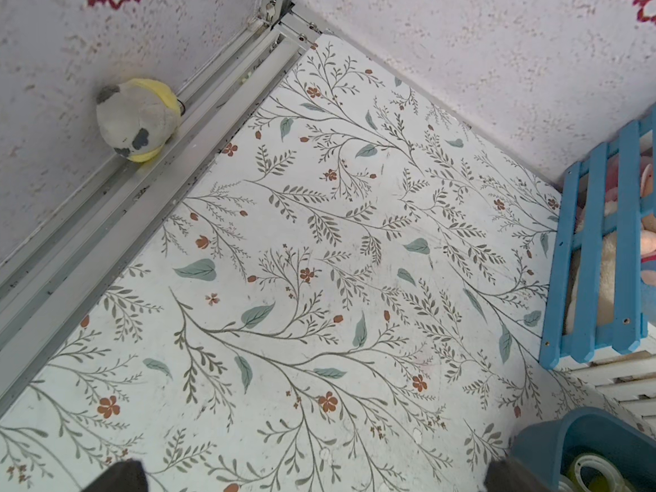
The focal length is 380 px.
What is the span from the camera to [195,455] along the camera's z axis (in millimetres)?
258

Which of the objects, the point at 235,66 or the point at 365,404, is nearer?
the point at 365,404

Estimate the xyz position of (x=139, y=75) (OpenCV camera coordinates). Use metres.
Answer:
(-0.179, -0.151, 0.367)

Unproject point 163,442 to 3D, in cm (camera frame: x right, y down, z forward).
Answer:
(-11.4, 12.8, 25.6)

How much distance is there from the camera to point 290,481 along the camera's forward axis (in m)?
0.270

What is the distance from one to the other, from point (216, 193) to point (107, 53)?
133 millimetres

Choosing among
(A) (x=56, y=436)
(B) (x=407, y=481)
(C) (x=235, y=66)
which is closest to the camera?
(A) (x=56, y=436)

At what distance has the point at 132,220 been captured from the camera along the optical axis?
330mm

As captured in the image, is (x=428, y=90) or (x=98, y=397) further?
(x=428, y=90)

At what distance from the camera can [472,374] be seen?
35.8cm

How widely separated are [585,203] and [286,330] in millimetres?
416

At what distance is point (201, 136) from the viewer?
390mm

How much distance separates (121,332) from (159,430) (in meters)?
0.073

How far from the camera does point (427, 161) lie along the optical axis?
45.5 cm

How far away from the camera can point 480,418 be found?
34.3cm

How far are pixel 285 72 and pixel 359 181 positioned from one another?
160mm

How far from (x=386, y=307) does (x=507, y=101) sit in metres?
0.325

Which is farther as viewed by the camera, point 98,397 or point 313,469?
point 313,469

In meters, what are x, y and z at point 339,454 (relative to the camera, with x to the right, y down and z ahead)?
(0.008, 0.153, 0.289)

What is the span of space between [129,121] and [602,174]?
1.704ft

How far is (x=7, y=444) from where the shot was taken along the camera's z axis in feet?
0.757

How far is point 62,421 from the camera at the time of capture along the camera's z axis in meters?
0.244

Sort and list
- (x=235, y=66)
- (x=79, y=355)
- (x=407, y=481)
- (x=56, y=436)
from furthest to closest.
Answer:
(x=235, y=66) > (x=407, y=481) > (x=79, y=355) > (x=56, y=436)
